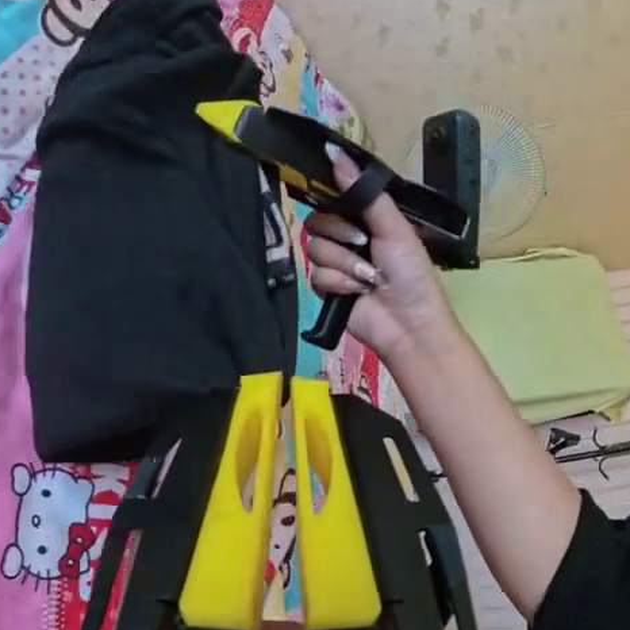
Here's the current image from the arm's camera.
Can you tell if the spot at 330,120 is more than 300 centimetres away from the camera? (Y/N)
N
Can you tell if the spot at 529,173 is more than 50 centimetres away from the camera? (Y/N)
Y
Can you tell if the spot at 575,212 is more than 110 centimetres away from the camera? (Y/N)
Y
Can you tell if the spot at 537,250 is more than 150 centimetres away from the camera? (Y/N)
Y
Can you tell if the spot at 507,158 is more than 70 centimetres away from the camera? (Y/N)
Y
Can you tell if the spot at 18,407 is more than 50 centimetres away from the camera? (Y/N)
N
